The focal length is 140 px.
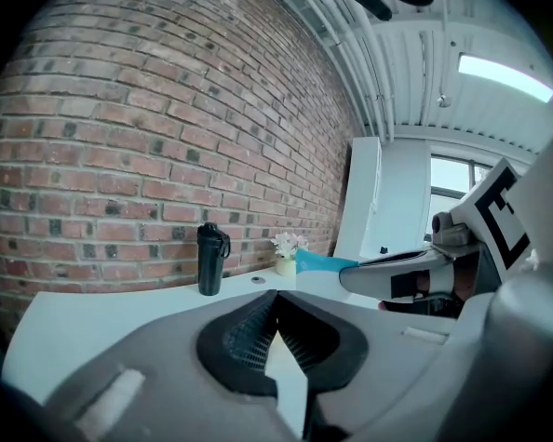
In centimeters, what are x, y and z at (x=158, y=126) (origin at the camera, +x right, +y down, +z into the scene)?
(-30.5, -25.1, 25.9)

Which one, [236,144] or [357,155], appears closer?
[236,144]

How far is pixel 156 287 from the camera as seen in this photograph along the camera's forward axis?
0.32 metres

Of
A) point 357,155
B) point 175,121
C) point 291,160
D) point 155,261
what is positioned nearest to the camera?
point 175,121

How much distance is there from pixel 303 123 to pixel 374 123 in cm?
176.3

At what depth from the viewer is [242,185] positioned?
1.639ft

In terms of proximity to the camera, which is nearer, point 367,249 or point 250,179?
point 250,179

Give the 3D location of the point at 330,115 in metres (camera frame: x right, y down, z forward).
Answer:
(0.427, -0.822, 0.913)

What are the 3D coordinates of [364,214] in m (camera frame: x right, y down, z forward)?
(0.775, -0.060, 1.126)

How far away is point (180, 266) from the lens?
377 millimetres

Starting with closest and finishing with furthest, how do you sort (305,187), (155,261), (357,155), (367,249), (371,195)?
(155,261) < (305,187) < (371,195) < (357,155) < (367,249)

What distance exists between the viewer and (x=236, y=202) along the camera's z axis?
1.618 ft

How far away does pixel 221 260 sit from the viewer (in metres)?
0.37

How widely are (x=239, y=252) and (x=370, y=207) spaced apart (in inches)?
44.96

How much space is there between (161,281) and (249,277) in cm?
31.4

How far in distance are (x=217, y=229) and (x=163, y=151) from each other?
261 mm

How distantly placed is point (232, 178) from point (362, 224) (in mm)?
1146

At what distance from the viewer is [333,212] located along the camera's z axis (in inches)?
48.83

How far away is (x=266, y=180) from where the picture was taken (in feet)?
1.90

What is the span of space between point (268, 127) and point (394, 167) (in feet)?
7.72

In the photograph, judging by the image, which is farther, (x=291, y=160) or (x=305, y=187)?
(x=305, y=187)

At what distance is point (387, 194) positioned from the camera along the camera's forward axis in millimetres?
1866

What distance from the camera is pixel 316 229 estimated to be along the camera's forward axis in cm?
103.9
